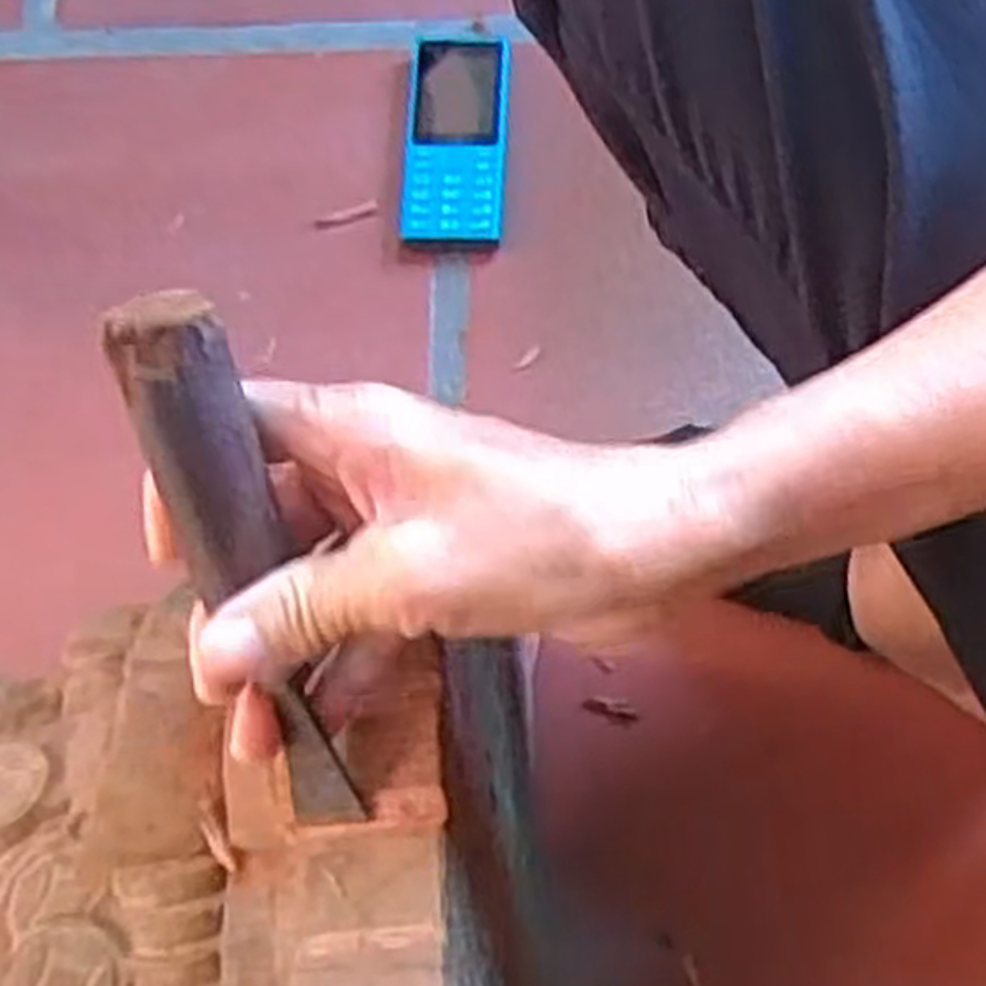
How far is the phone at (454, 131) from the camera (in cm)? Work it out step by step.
Edge pixels: (459, 35), (450, 250)
Actual span across the view: about 11.4 cm
Apparent span = sqrt((459 - 450)^2 + (250 - 35)^2) = 215 px
Focal length: about 1350 px
Depth = focal length * actual span / apparent span = 1350 * 11.4 / 215 = 71.6 cm
